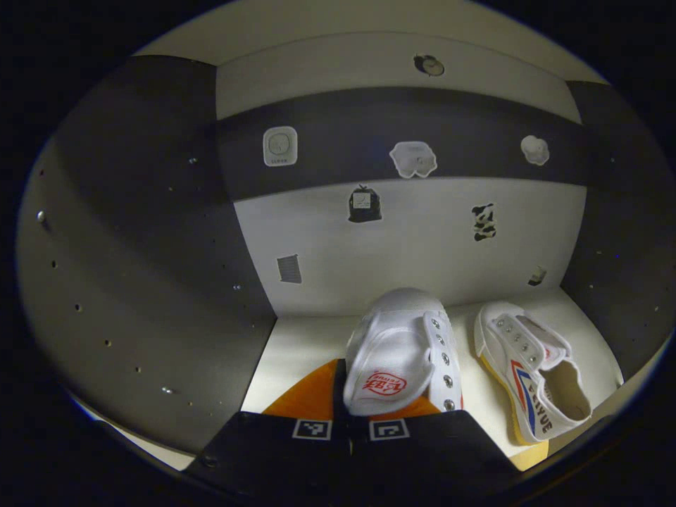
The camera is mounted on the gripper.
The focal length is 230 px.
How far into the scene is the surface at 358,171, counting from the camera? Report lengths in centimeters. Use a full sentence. Measured from the camera, the surface at 358,171 is 21.3 centimeters away.
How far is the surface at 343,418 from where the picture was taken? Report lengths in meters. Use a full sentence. Relative to the camera, the surface at 343,418 sits at a depth of 0.067 meters.
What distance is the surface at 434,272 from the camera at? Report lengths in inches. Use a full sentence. From where the picture was taken, the surface at 434,272 is about 10.5 inches away.
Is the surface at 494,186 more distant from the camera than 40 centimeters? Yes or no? no
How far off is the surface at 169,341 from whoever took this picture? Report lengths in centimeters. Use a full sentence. In this image, the depth of the surface at 169,341 is roughly 11.9 centimeters.
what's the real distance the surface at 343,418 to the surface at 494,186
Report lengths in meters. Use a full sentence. The estimated distance from the surface at 494,186 to the surface at 343,418 is 0.274 meters.
